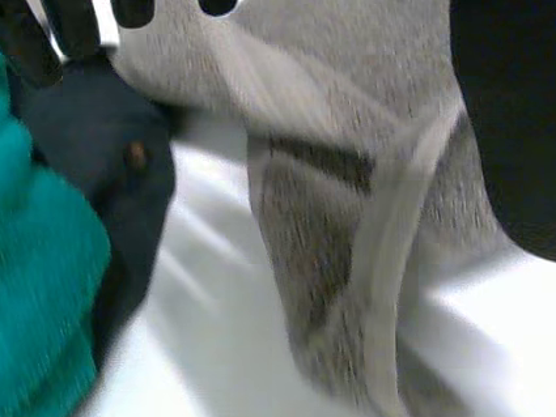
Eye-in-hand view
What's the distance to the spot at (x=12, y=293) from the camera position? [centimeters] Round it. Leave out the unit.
19
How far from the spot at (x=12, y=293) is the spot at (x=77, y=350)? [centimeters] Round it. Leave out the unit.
4
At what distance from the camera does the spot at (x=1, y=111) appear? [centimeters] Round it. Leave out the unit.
25
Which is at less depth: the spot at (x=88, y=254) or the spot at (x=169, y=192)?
spot at (x=88, y=254)
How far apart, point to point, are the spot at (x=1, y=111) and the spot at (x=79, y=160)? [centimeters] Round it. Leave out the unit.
5
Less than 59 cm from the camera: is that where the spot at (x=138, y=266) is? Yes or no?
Yes
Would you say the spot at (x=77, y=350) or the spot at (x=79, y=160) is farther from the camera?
spot at (x=79, y=160)
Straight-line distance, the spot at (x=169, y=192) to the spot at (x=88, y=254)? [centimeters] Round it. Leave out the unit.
7
